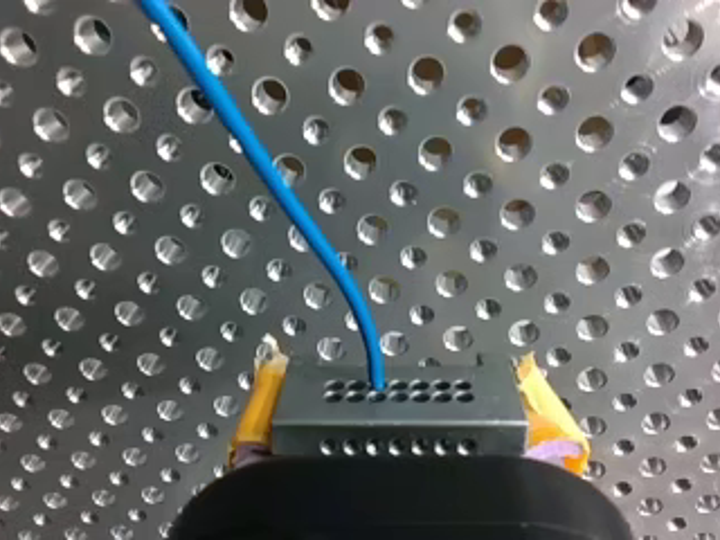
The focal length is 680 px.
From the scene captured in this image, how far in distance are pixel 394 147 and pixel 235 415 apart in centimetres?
11.1

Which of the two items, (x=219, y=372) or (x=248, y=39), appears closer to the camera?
(x=248, y=39)

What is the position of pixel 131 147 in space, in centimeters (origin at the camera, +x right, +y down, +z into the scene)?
(-6.1, -3.3, 18.6)

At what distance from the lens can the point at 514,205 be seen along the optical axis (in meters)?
0.187

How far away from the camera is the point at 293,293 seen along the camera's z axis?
0.205 meters

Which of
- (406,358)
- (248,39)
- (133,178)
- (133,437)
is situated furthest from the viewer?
(133,437)

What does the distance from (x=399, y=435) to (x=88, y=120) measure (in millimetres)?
127

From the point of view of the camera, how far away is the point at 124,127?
18.5cm

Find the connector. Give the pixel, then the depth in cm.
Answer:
(415, 430), 10.7 cm

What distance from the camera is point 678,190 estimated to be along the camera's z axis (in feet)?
0.592

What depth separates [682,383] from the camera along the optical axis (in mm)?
209

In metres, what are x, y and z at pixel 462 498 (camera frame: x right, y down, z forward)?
(0.012, 0.026, 0.076)

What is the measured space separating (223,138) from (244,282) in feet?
0.147

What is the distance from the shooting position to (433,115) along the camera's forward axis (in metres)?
0.174

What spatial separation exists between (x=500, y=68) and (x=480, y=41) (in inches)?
0.49

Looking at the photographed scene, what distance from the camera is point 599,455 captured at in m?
0.228

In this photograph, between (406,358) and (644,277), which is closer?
(644,277)

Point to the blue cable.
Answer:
[280,190]

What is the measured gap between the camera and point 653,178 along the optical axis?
0.578ft
